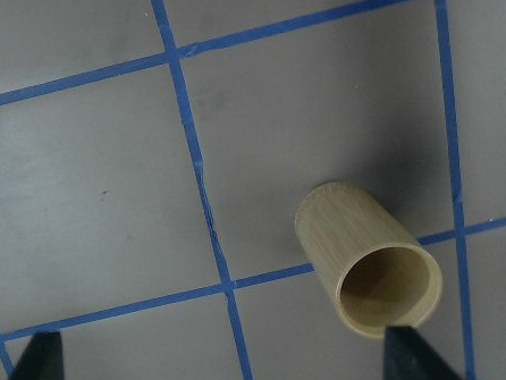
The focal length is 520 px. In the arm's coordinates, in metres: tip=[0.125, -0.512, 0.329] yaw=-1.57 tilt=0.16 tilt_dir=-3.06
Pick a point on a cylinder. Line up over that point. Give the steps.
Cylinder: at (380, 280)
Where the gripper would land: (188, 123)
Offset right in the image ~ 0.167 m
Offset up in the image ~ -0.134 m
Image right, in the arm's axes = (cos(yaw), sin(yaw)) = (cos(-1.57), sin(-1.57)) = (0.001, -1.000)
Image up, in the arm's axes = (-sin(yaw), cos(yaw)) = (1.000, 0.001)
Move = offset right * image right + offset up * image up = 0.167 * (0.001, -1.000) + (-0.134) * (1.000, 0.001) = (-0.134, -0.167) m
Target = tip + move = (0.125, -0.512) + (-0.134, -0.167) = (-0.009, -0.679) m
Distance to move = sqrt((-0.134)**2 + (-0.167)**2) = 0.214 m
Already lined up (within 0.02 m)? 0.214 >= 0.02, so no
